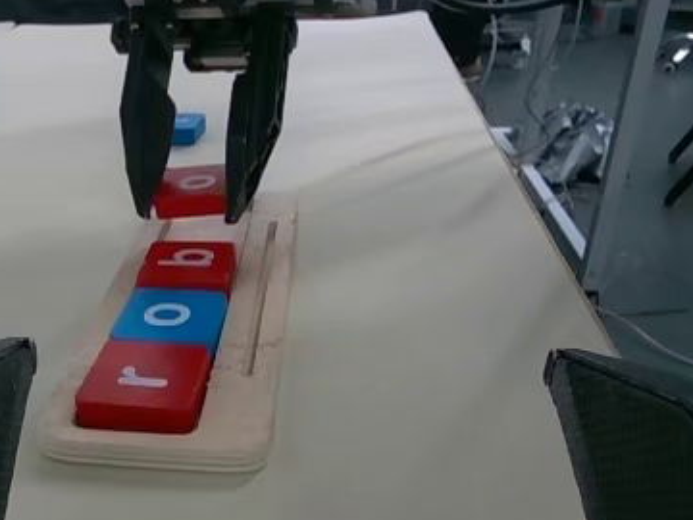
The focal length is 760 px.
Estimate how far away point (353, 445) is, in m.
0.195
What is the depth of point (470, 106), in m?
0.442
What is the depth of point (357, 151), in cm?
38.7
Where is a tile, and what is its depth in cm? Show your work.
Location: (141, 386)
Opposite edges: (84, 383), (205, 391)
Size in pixels = √((205 - 84)² + (391 - 383)²) = 121 px
Actual size ≈ 3.1 cm
Distance = focal length × actual size / size in pixels = 760 × 3.1 / 121 = 19.5 cm
